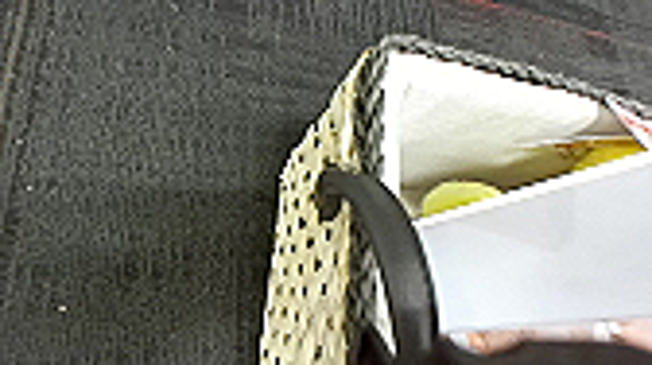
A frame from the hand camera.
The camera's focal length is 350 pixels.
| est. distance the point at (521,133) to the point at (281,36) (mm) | 249 |
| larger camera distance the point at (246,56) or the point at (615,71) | point at (615,71) |
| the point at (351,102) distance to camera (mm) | 168 |
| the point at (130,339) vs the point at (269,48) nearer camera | point at (130,339) |
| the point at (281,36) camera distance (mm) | 358 |
